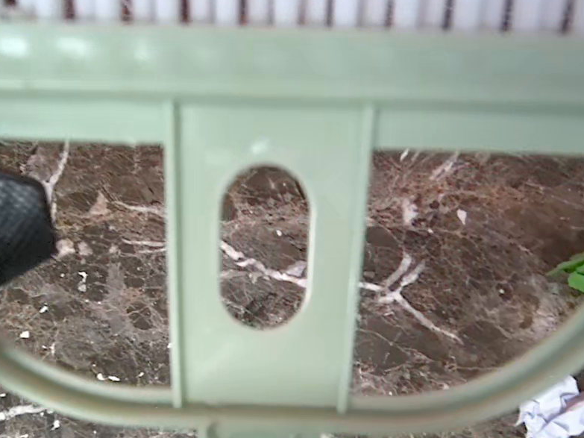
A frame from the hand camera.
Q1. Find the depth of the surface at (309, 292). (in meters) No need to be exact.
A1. 0.07

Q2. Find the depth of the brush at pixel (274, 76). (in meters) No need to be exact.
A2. 0.06

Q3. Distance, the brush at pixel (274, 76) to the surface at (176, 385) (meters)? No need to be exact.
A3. 0.04

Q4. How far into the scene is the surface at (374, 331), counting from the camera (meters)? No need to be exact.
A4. 0.30

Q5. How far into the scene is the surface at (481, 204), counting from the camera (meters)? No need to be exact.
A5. 0.32

